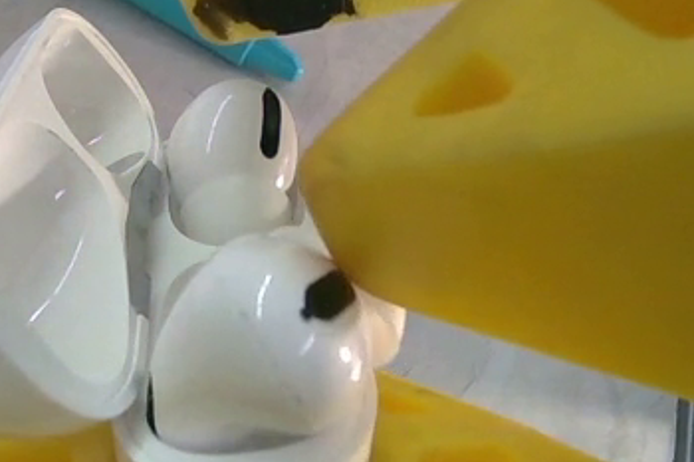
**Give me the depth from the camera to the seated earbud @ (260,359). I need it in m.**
0.057 metres

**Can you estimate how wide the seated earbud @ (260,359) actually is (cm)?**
1.6 centimetres

